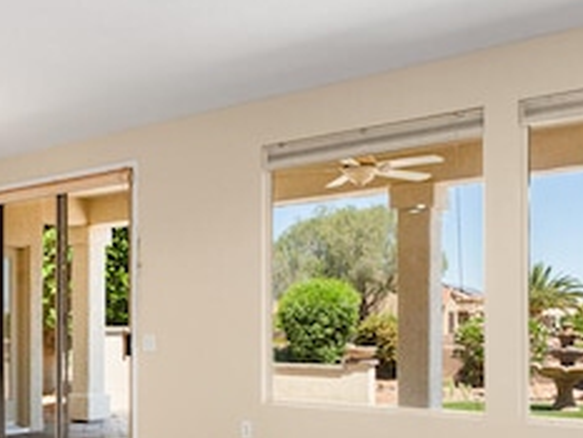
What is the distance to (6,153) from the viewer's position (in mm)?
6678

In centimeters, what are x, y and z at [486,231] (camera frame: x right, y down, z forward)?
(105, 10, 467)

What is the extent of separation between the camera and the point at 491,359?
4.55 metres

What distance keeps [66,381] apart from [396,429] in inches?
123

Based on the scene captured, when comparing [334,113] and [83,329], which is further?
[83,329]

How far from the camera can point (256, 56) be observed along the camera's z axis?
4.64 metres

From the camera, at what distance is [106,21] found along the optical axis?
396 centimetres

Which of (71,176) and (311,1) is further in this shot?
(71,176)

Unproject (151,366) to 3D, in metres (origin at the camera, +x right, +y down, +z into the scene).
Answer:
(-1.06, 1.12, 5.67)

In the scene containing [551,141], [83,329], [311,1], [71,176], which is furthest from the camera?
[83,329]

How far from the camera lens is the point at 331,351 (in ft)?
17.2

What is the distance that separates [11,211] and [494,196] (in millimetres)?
4398

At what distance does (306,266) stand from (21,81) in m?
2.23

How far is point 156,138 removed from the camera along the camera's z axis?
5936 millimetres

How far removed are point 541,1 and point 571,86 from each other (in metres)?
0.58

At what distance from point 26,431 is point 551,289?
4.91m

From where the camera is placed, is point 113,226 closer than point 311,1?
No

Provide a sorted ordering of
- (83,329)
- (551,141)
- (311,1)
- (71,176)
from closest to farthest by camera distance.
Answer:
1. (311,1)
2. (551,141)
3. (71,176)
4. (83,329)

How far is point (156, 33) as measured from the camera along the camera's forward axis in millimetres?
4175

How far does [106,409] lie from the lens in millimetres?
8038

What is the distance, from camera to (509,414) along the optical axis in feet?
14.6

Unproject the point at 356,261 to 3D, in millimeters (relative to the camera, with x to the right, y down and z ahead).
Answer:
(396, 296, 5254)

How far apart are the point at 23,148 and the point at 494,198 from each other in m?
3.92
